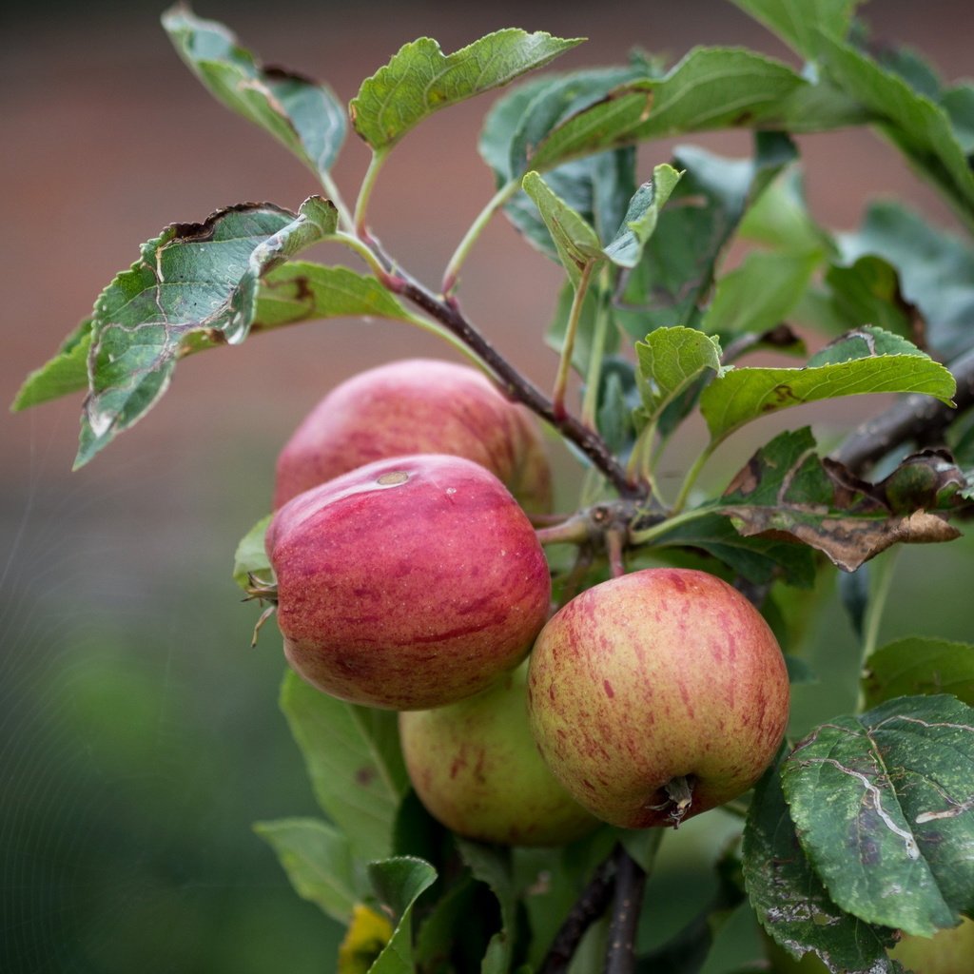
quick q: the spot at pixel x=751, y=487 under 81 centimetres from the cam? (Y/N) Y
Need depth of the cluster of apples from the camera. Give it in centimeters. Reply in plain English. That's 43 centimetres.
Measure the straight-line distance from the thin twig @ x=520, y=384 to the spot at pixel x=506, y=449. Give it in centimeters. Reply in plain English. It comes to 3 centimetres.
